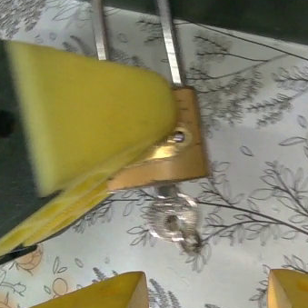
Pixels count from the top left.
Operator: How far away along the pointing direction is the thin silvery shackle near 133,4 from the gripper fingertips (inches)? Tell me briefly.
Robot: 4 in from the fingertips.
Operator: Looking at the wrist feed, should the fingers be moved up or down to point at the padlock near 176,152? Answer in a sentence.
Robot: Shift up.
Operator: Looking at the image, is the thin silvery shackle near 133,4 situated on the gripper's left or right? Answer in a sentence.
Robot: I'd say left.
